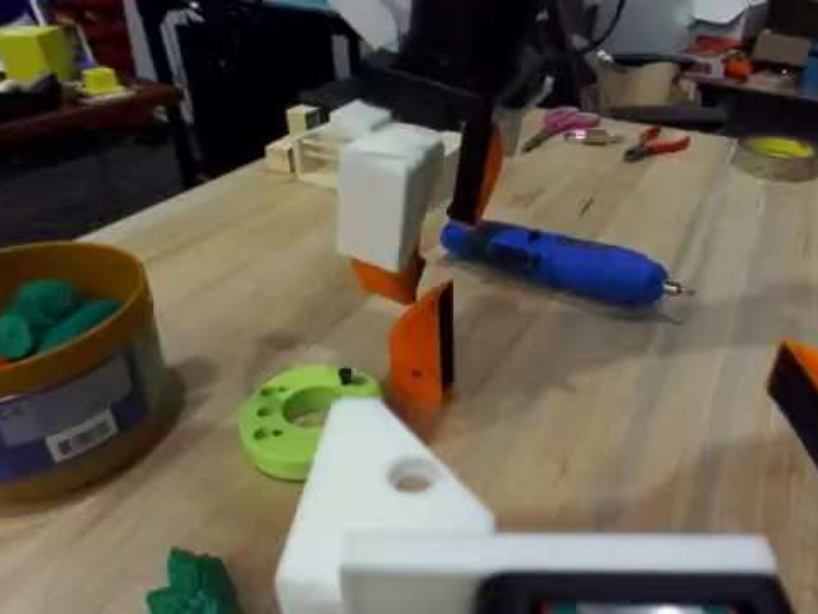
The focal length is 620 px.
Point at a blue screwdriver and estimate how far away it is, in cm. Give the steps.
Position in the image: (599, 272)
Edge pixels: (442, 238), (685, 290)
Size in pixels = sqrt((685 - 442)^2 + (290 - 238)^2) = 249 px
Physical size ≈ 22.1 cm
Distance from the camera = focal length * physical size / size in pixels = 620 * 22.1 / 249 = 55.0 cm
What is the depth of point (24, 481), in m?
0.32
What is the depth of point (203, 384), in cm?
43.1
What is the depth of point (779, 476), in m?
0.37
